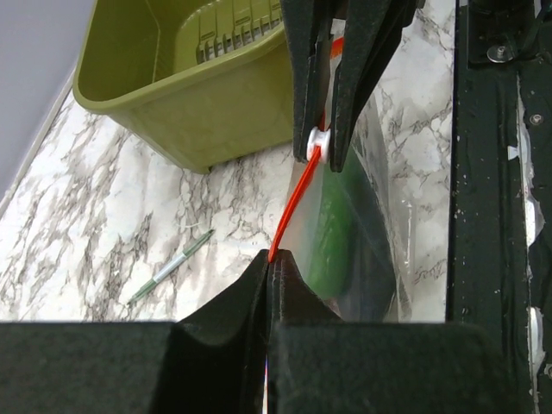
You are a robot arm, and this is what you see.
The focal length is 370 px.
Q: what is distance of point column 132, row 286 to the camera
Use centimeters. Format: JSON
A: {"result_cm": 47.3}
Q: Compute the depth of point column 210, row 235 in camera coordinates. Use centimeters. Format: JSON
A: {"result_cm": 46.1}
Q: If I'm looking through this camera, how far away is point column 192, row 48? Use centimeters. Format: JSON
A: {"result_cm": 61.9}
